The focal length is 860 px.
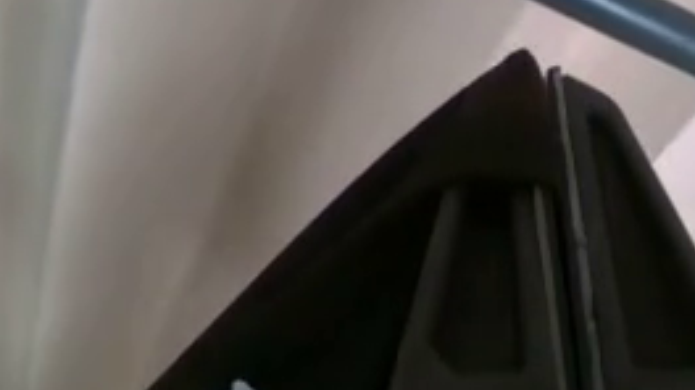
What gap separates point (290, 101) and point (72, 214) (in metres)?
0.198

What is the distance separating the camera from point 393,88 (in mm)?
584

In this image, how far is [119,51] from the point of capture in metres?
0.583

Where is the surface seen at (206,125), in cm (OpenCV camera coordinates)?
(-10.9, -5.6, 70.3)

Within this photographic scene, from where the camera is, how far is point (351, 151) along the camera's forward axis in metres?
0.643

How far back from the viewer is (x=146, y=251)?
827mm

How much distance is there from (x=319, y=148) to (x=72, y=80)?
17.9 cm

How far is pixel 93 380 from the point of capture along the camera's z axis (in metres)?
1.024

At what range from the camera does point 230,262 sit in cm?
83.5

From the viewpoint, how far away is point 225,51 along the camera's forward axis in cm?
63.8

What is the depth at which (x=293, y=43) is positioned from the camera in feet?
2.080

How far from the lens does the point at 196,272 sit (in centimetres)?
89.2

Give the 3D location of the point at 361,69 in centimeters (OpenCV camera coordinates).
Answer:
(1.2, -8.7, 59.7)

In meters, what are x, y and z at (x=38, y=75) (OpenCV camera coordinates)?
(-0.215, -0.086, 0.637)

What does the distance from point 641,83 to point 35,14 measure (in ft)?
1.335
